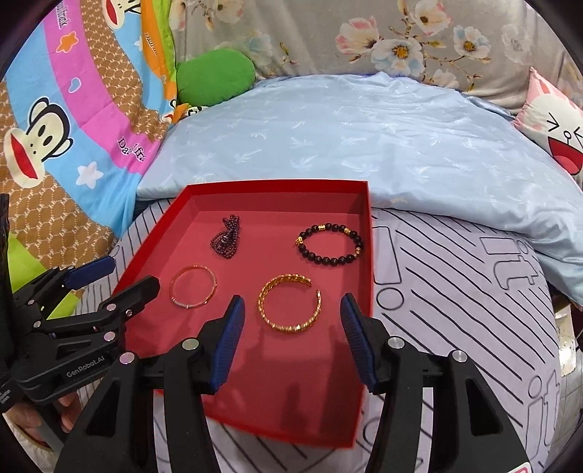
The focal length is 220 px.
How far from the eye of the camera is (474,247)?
0.667ft

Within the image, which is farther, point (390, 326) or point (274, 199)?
point (274, 199)

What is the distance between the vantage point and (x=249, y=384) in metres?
0.155

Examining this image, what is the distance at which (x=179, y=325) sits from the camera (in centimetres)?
19.9

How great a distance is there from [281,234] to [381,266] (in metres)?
0.117

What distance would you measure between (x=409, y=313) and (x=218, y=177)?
0.977 feet

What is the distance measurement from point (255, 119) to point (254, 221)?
1.080ft

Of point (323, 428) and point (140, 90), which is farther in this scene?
point (140, 90)

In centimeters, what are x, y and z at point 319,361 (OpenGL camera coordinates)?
(2.1, -9.3, -16.2)

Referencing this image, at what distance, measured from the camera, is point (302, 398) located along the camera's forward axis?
0.468ft

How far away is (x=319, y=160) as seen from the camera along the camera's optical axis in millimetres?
302

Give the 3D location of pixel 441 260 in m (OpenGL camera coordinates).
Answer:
(0.159, -0.017, -0.202)

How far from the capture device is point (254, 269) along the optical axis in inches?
9.22

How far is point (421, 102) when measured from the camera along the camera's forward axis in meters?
0.500

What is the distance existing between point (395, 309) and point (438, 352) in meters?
0.057

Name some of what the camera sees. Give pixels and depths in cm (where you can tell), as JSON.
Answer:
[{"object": "cartoon monkey blanket", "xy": [55, 146]}, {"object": "cuff", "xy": [288, 328], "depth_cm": 17.9}]

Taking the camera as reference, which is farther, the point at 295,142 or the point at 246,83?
the point at 246,83

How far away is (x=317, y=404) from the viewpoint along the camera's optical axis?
13.8cm
